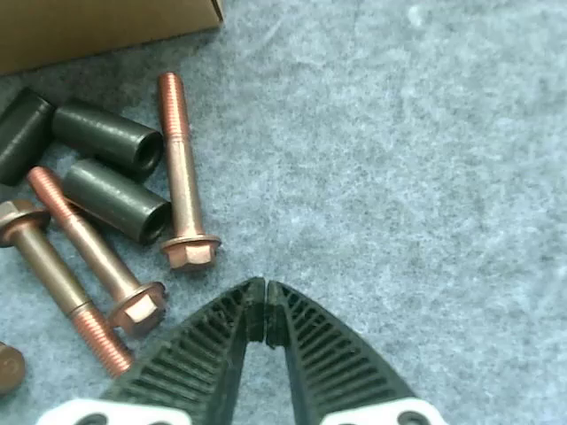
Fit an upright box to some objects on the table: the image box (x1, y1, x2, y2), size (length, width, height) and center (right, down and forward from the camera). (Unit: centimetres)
black metal sleeve: [63, 158, 171, 244], [3.5, 1.6, 1.7], [-5.7, -0.4, 14.2] cm
black metal sleeve: [52, 99, 163, 180], [3.6, 1.8, 1.5], [-6.3, -2.6, 14.7] cm

